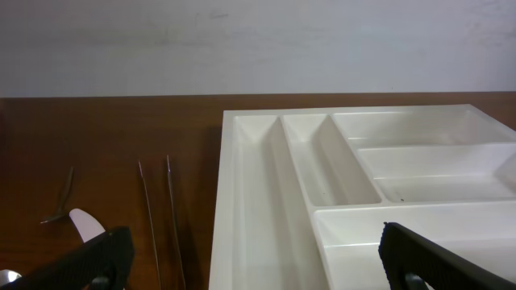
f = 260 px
Prompt: If a divider is placed between the thin steel utensil handle seen at column 169, row 174 and the thin metal utensil seen at column 60, row 213, on which side of it in the image does the thin steel utensil handle seen at column 169, row 174 end up, left or right?
Response: right

Prompt: If I'm facing the camera, should I look to my left or right of the thin metal utensil seen at column 60, row 213 to find the thin steel utensil handle seen at column 169, row 174?
Response: left

